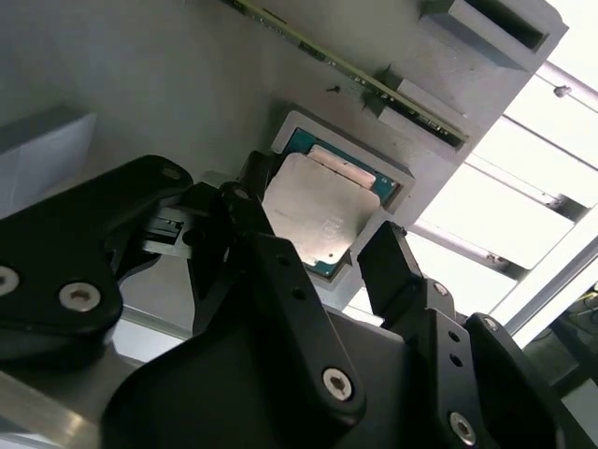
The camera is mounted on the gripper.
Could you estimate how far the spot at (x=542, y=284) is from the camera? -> 19.4 centimeters
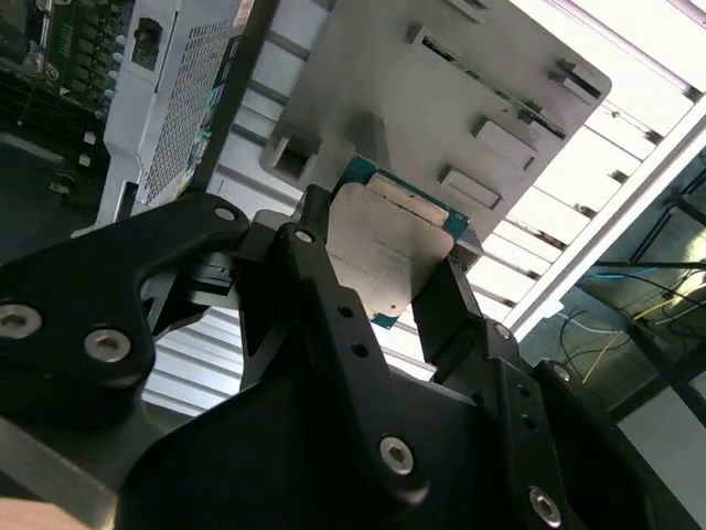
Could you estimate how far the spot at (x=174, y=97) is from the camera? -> 22.3 centimeters
